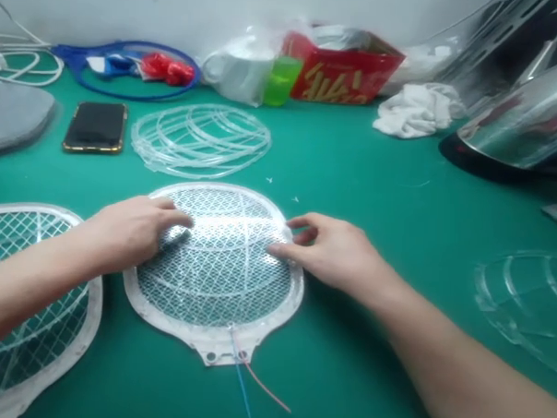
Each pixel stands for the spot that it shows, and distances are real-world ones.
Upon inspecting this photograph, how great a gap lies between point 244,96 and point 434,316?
489mm

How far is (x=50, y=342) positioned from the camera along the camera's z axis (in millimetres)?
192

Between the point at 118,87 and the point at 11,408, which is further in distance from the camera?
the point at 118,87

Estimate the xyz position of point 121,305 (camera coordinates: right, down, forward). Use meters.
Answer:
(-0.133, 0.110, 0.229)

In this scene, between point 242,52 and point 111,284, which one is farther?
point 242,52

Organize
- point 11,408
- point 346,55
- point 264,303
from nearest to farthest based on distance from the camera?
point 11,408 → point 264,303 → point 346,55

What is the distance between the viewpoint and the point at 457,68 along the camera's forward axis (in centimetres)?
67.4

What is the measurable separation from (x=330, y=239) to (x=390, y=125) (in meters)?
0.430

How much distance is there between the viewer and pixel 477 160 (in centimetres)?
56.6

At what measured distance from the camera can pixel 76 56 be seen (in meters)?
0.464

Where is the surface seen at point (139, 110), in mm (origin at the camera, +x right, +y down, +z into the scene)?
(-220, -209, 416)

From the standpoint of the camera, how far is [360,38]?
1.893 ft

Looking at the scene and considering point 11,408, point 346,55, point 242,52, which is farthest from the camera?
point 346,55

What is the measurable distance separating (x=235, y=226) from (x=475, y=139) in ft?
1.546

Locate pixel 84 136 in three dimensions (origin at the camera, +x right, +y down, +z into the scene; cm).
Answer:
(-60.4, -30.0, 78.4)

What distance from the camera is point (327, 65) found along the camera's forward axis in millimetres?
555

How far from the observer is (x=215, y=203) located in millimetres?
344

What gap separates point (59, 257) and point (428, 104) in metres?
0.695

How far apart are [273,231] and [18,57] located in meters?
0.714

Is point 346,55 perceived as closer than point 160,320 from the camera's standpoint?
No

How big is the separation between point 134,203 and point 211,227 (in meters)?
0.110

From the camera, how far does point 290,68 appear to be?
0.519 m

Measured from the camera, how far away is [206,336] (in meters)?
0.238
